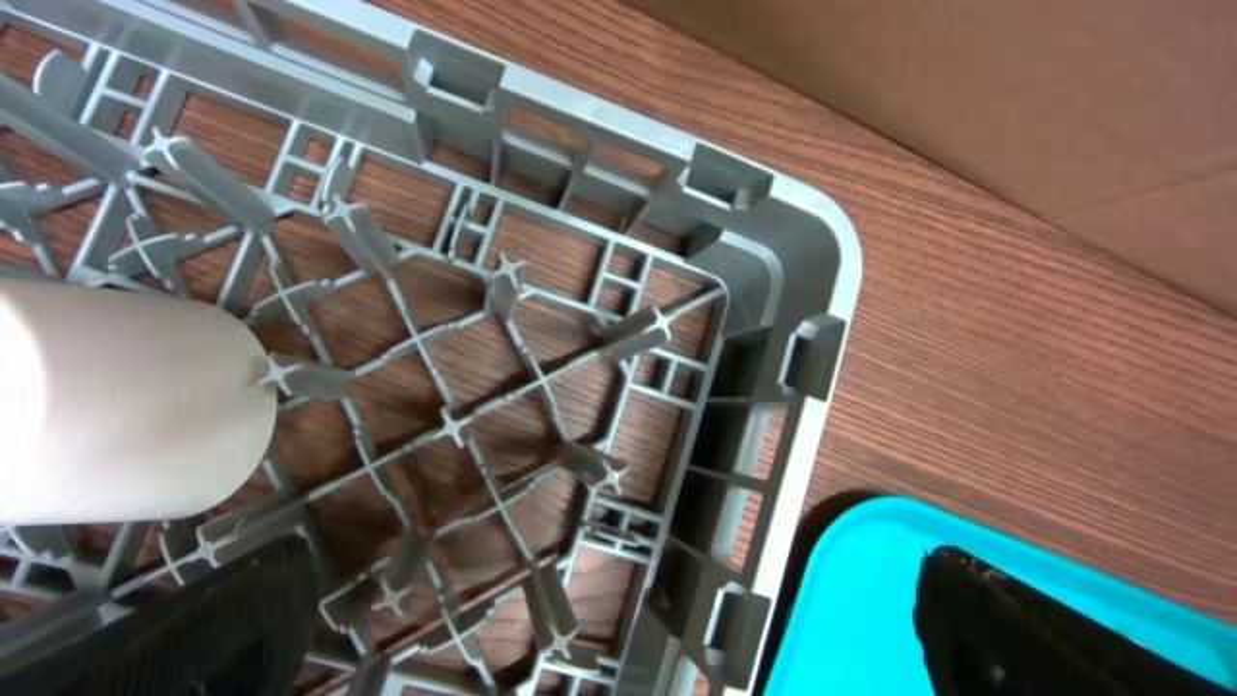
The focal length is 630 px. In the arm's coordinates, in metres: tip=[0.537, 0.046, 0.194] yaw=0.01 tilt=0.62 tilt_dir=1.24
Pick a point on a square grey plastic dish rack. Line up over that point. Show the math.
Square grey plastic dish rack: pixel (766, 260)
Where the gripper would land: (519, 475)
Error right in the image: about 0.093 m
Error up in the image: about 0.089 m
Image right, in the arm's axes = (cos(yaw), sin(yaw)) = (cos(0.01), sin(0.01)) = (1.000, 0.010)
Image up, in the arm's axes = (-sin(yaw), cos(yaw)) = (-0.010, 1.000)
Move = error right * image right + error up * image up = 0.093 * (1.000, 0.010) + 0.089 * (-0.010, 1.000) = (0.092, 0.090) m
New position = tip + move = (0.537, 0.046) + (0.092, 0.090) = (0.629, 0.136) m
Length of the move = sqrt(0.092^2 + 0.090^2) = 0.129 m
Already lined up (within 0.02 m)? 0.129 >= 0.02, so no
